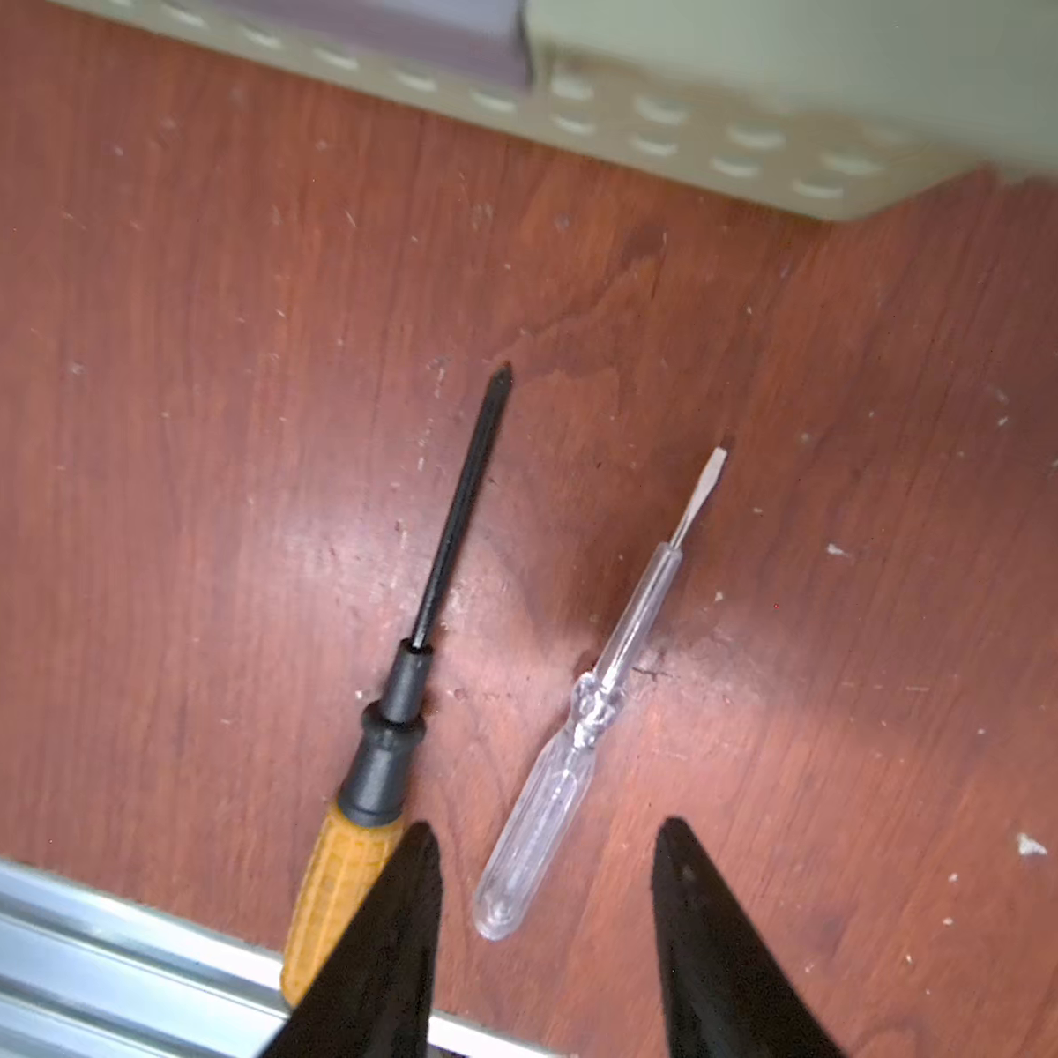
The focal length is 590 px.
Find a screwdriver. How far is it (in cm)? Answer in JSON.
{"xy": [560, 777], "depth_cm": 14.7}
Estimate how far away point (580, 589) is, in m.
0.15
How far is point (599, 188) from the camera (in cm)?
12.6
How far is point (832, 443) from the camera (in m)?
0.13
